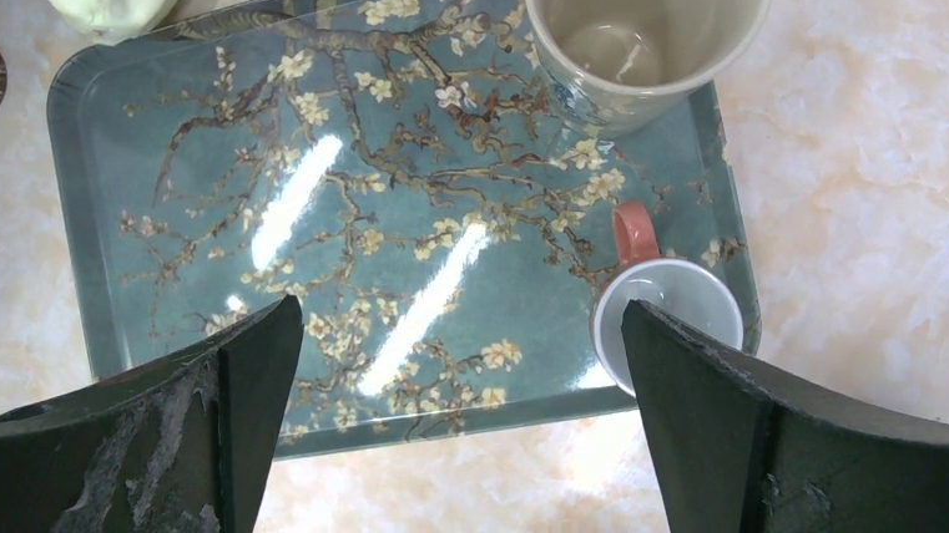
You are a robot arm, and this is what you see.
The cream mug doesn't move. Which way, right or left, does the tray @ (322, 184) need to travel in the image to reach it?
Answer: Right
The tray @ (322, 184) doesn't move. Which direction in the frame, up or down, does the cream mug have to travel to reach it?
Answer: Down
If we drive the gripper forward 30 cm, do the fingertips go past the point where they'd be even with the cream mug?
Answer: Yes
